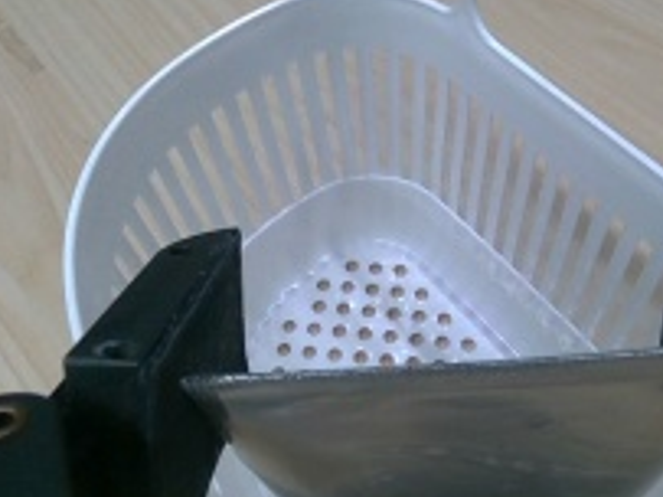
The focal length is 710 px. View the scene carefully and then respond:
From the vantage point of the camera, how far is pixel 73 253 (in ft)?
0.458

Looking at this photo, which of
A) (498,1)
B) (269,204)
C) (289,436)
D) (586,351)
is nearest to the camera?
(289,436)

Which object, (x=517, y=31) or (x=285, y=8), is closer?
(x=285, y=8)

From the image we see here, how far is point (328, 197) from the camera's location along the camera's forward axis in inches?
9.12

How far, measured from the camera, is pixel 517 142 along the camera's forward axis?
171 mm

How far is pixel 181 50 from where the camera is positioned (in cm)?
32.1

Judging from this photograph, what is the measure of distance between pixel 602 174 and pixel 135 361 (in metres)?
0.115

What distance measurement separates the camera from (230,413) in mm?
69

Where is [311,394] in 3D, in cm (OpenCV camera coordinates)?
(-0.2, 1.3, 6.5)

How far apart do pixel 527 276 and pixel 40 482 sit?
6.48 inches

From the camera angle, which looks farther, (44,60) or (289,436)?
(44,60)

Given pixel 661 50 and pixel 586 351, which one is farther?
pixel 661 50

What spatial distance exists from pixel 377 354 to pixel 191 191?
8.1cm

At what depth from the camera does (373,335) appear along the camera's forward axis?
9.16 inches

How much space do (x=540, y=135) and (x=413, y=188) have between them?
0.228 ft

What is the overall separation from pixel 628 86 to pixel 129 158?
215 mm

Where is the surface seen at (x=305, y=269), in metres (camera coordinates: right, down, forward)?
(-0.008, 0.007, 0.245)

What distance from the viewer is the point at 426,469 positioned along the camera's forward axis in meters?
0.072

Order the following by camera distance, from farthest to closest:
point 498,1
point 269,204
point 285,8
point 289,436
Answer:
point 498,1, point 269,204, point 285,8, point 289,436

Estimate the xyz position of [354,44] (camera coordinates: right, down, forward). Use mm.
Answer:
(6, -54, 187)

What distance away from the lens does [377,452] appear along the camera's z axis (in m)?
0.070

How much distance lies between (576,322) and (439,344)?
0.165 feet

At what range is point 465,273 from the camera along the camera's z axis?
22.7 cm
